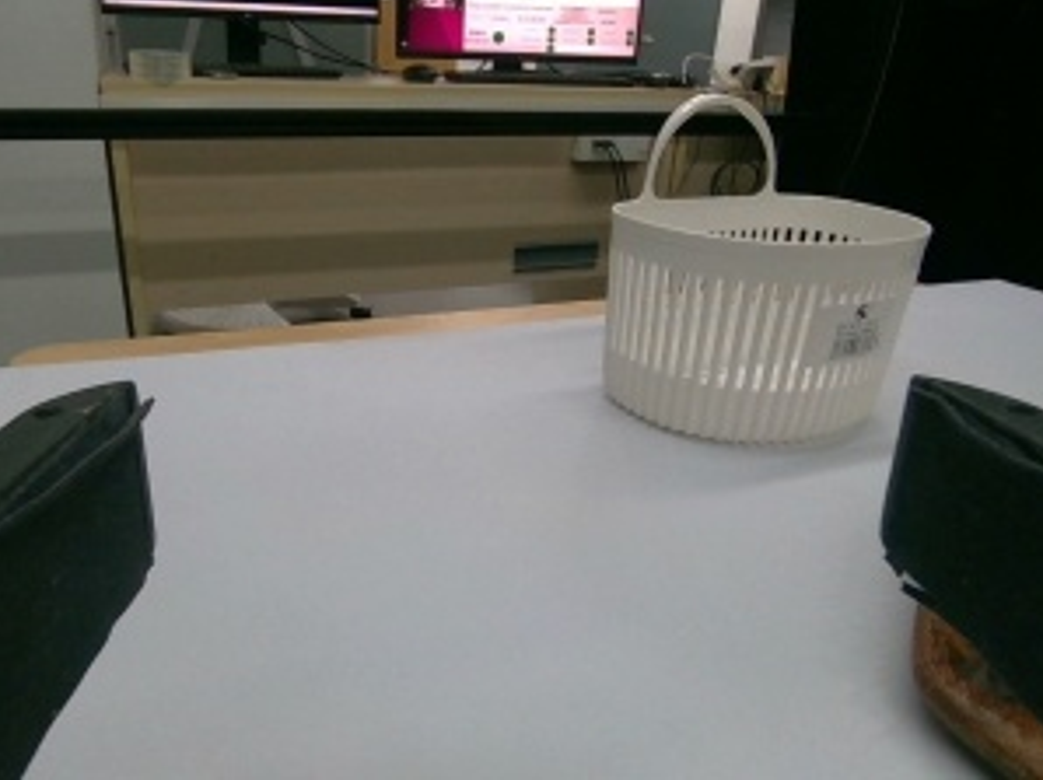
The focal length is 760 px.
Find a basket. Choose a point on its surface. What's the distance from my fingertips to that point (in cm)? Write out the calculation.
Where the fingertips would meet: at (499, 410), depth ≈ 11.4 cm
Basket: at (761, 281), depth ≈ 32.9 cm
Forward = object depth - fingertip depth = 32.9 - 11.4 = 21.5 cm
Right of the fingertips ≈ 13.2 cm
Down from the fingertips ≈ -4.2 cm
Distance = √(forward² + right² + down²) = √(21.5² + 13.2² + (-4.2)²) = 25.6 cm
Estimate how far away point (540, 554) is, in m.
0.281
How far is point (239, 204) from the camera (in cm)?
142.0
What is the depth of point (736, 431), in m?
0.359
